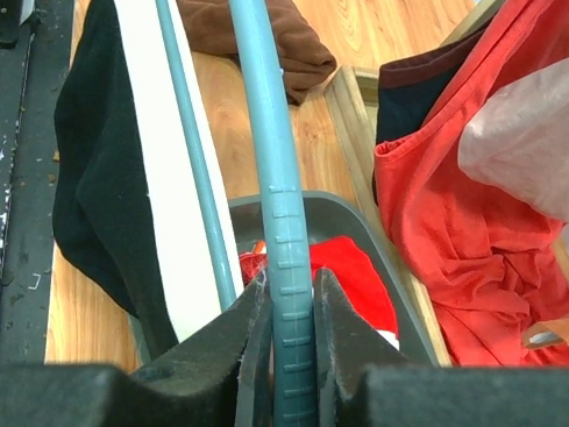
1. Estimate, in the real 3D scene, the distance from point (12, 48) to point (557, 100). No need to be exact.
Approximately 0.50 meters
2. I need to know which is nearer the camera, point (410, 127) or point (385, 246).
Point (410, 127)
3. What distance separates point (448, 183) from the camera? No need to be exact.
Approximately 0.53 meters
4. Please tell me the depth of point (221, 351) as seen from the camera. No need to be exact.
Approximately 0.09 meters
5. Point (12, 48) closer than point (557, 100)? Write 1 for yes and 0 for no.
0
